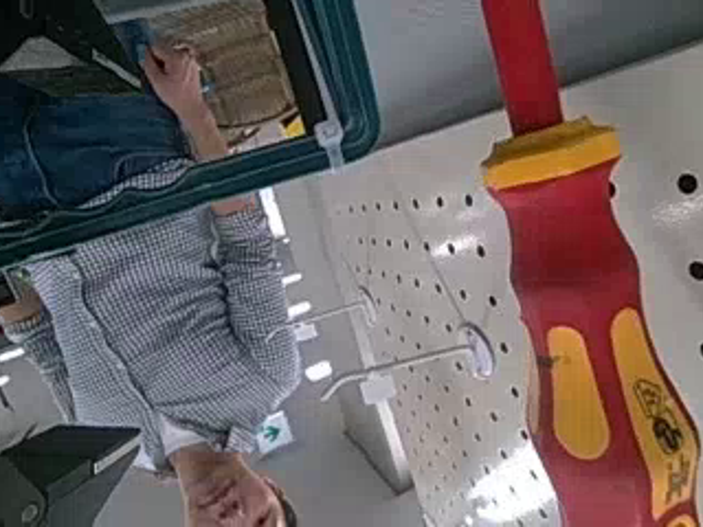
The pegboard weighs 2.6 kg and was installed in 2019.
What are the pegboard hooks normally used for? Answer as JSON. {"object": "pegboard hooks", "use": "hanging tools or other items"}
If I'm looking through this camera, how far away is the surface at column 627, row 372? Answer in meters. 0.086 m
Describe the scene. The view is upside down, showing a person in a checkered shirt and jeans near a white pegboard with metal hooks. A red and yellow tool handle is close to the camera on the right, and a dark green frame crosses the upper left.
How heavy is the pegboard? 2.6 kg
